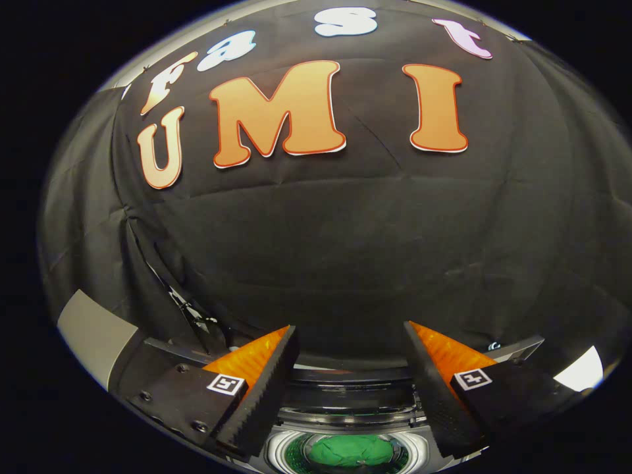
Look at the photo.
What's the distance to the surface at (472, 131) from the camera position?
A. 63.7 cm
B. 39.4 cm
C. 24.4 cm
B
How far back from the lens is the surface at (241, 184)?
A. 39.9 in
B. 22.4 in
B
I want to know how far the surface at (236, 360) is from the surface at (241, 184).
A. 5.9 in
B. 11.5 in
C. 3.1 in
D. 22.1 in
D
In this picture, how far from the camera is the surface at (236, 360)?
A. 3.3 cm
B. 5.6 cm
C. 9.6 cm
C
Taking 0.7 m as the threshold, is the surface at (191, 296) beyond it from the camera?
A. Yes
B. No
A
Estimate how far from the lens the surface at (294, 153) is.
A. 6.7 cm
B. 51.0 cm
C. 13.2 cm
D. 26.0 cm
B
